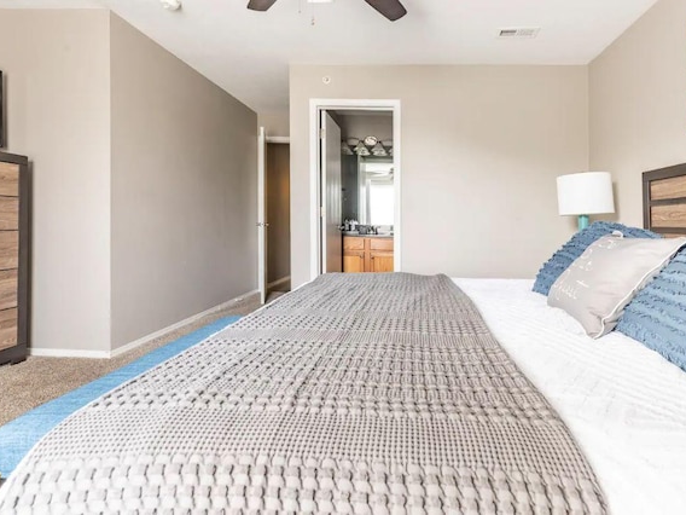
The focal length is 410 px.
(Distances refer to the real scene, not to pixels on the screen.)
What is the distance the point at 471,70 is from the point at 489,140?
0.65m

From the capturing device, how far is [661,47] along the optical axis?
8.52 ft

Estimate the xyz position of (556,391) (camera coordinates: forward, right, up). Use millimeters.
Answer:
(784, 410, -257)

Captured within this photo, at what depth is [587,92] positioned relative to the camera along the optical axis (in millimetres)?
3623

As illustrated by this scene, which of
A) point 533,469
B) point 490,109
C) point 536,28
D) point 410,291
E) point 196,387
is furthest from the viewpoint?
point 490,109

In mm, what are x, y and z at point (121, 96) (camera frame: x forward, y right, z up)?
(3110, -1650, 1202)

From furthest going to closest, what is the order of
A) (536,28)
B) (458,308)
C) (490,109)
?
1. (490,109)
2. (536,28)
3. (458,308)

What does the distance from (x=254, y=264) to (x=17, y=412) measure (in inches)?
143

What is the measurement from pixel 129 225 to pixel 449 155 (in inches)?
108

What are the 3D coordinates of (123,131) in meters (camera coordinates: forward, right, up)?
(3.15, -1.65, 0.95)

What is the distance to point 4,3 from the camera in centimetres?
296

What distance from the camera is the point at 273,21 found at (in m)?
2.99

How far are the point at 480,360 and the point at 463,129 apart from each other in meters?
3.21

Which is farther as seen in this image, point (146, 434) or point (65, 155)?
point (65, 155)

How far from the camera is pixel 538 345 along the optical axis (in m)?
1.09

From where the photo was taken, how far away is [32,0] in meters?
2.93

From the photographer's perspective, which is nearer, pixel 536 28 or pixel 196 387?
pixel 196 387

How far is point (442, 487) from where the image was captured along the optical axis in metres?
0.53

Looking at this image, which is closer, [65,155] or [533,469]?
[533,469]

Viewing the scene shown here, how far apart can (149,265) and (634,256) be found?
3.37m

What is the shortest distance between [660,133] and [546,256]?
1360 mm

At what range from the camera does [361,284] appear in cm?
216

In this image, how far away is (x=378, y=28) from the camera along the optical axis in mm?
3058
